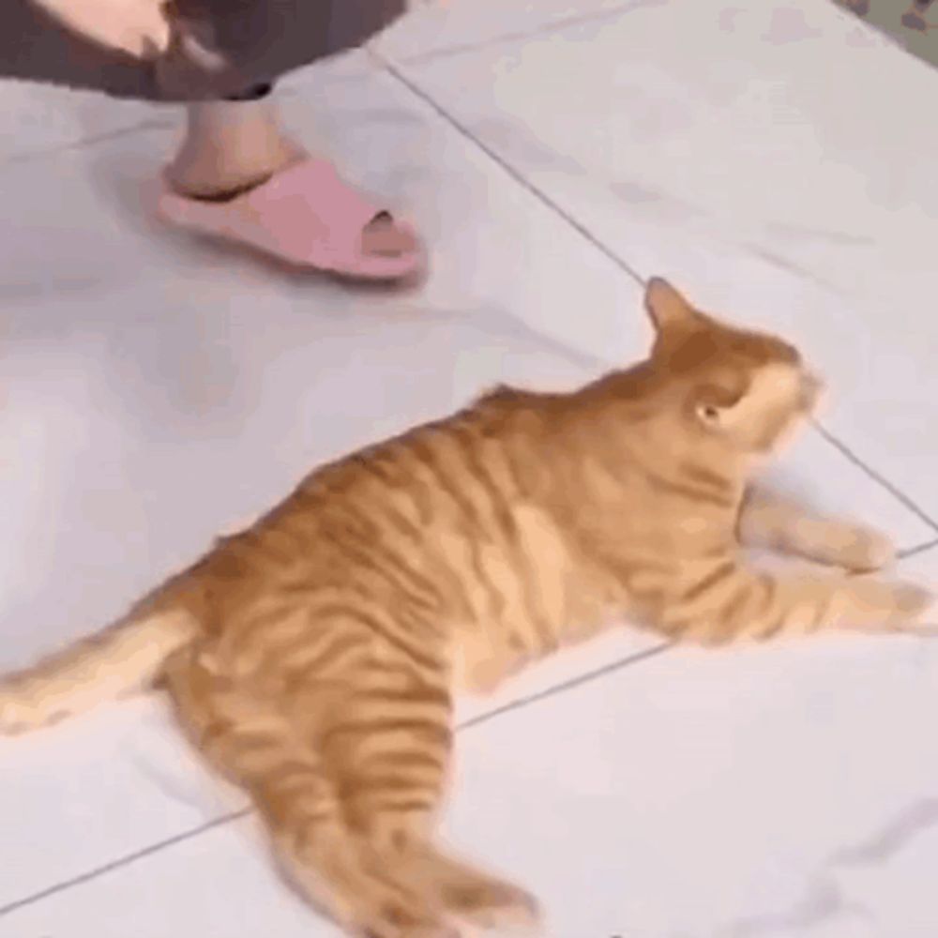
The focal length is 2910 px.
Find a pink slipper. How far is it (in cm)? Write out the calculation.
Location: (299, 223)
Opposite edges: (162, 193), (423, 251)
Size in pixels = √((423 − 162)² + (251 − 193)²) = 267 px
Actual size ≈ 23.0 cm
Distance = focal length × actual size ÷ size in pixels = 2910 × 23.0 ÷ 267 = 250.7 cm
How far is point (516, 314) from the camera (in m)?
2.477
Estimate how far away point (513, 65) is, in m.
2.826
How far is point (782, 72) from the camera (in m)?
2.806
